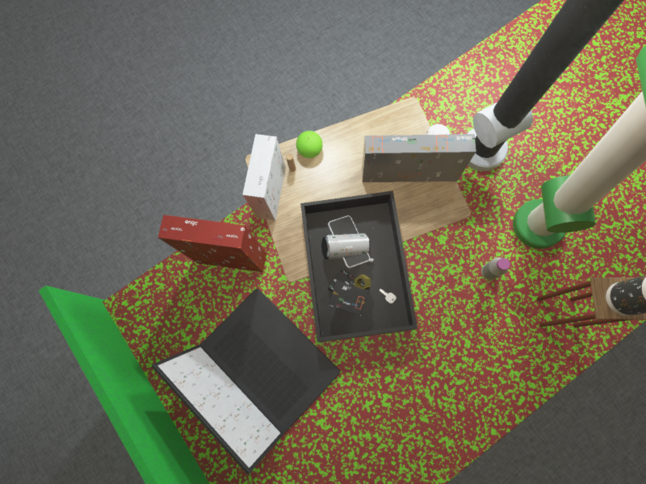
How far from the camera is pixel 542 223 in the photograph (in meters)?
1.185

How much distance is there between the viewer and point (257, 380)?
3.969 feet

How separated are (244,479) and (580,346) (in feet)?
3.119

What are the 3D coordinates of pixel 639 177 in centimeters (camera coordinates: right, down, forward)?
(92.0, -18.6, 131.3)

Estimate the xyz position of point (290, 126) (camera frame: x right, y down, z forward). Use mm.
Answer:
(-156, -554, 2163)

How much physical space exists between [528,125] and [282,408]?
0.974m

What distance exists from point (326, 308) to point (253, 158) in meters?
0.452

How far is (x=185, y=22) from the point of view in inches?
92.02

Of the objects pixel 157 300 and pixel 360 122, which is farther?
pixel 360 122

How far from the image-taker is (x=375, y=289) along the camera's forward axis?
4.140 feet

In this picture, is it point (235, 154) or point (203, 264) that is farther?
point (235, 154)

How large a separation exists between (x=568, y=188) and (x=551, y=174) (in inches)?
14.49

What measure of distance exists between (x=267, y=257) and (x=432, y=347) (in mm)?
521

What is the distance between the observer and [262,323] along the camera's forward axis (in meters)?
1.247

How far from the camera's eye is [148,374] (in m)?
1.239

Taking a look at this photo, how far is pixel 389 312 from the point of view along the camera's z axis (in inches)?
49.00

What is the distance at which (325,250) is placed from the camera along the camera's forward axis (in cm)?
122.6

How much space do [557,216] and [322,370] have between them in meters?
0.704

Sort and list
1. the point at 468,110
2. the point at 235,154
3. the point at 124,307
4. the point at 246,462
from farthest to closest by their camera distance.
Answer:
1. the point at 235,154
2. the point at 468,110
3. the point at 124,307
4. the point at 246,462

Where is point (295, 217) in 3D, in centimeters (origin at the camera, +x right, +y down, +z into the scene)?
(-7.9, -7.2, 132.8)

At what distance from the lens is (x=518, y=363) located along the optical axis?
120.2cm

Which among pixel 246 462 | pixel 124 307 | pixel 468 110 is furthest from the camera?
pixel 468 110

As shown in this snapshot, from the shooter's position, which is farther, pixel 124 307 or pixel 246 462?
pixel 124 307
